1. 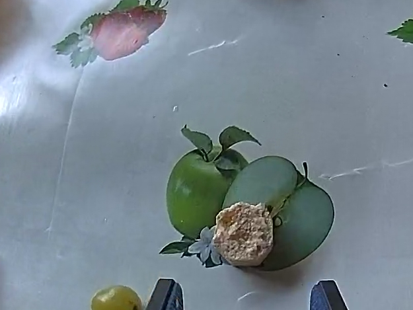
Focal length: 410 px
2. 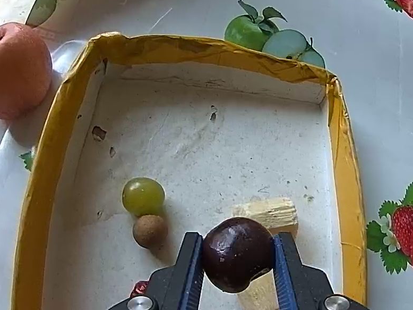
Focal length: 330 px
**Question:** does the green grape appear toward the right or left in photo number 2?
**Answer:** Left.

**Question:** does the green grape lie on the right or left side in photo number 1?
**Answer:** Left.

